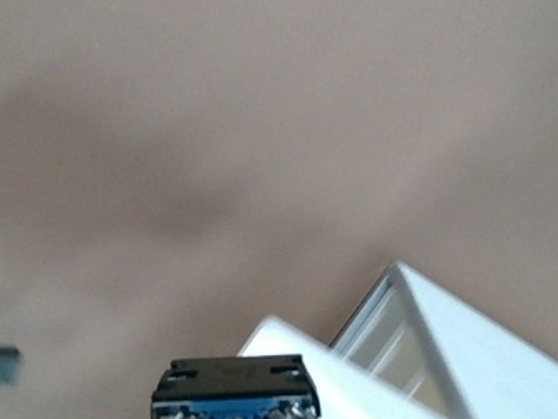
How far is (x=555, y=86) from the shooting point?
46.8 cm

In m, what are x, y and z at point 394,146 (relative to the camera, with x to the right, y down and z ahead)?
(0.086, -0.047, 0.483)

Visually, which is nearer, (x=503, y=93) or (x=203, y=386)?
(x=203, y=386)

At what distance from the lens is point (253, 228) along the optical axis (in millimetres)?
502

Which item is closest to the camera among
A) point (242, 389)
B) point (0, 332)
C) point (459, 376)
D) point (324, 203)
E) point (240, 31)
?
point (242, 389)

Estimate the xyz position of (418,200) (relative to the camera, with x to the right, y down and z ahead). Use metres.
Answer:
(0.105, -0.007, 0.493)

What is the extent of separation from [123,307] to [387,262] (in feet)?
0.705

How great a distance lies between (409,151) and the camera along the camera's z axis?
0.483 m

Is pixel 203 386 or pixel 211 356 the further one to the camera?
pixel 211 356

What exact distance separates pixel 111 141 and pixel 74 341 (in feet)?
0.561

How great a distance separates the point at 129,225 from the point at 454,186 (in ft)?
0.822

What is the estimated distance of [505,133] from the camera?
478 mm

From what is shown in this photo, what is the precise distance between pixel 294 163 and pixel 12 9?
0.229 metres

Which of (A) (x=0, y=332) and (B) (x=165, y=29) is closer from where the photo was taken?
(B) (x=165, y=29)

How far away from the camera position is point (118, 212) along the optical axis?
0.501 m

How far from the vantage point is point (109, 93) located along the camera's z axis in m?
0.477

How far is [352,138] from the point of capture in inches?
18.98

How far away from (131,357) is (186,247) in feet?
0.359

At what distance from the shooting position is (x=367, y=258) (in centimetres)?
50.6

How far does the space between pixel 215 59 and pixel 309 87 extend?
71mm

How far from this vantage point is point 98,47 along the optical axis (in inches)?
18.46

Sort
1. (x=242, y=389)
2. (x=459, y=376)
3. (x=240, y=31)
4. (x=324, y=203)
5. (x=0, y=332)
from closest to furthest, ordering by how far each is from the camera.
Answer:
1. (x=242, y=389)
2. (x=459, y=376)
3. (x=240, y=31)
4. (x=324, y=203)
5. (x=0, y=332)

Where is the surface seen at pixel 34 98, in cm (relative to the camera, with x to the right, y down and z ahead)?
(-18.0, -8.2, 47.9)
